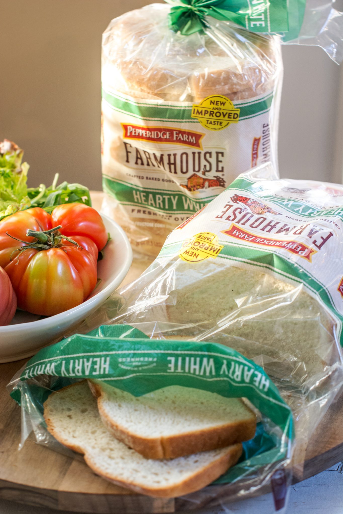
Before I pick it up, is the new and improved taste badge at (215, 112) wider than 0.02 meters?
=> Yes
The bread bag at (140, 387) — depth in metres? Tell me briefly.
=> Maybe 0.498 meters.
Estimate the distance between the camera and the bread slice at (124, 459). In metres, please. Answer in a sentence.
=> I'd estimate 0.477 meters.
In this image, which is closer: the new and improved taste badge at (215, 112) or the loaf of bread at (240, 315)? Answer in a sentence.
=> That would be the loaf of bread.
